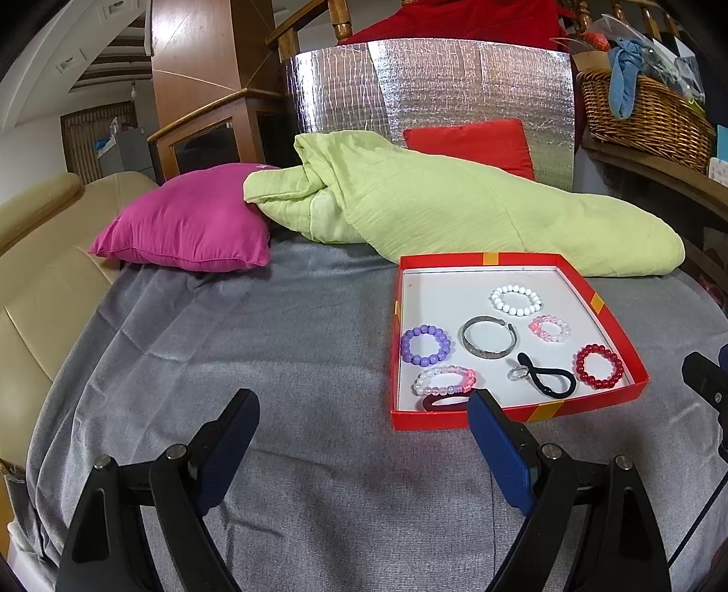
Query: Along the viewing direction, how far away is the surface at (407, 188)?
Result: Estimated at 39.5cm.
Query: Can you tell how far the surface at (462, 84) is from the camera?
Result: I'd estimate 71.4cm.
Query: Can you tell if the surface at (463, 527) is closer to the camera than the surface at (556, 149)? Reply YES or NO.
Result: YES
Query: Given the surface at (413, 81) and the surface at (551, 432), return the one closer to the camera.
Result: Should be the surface at (551, 432).
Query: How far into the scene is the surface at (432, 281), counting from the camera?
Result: 40.0cm, roughly.
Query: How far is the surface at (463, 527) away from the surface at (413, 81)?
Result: That's roughly 105.4cm.
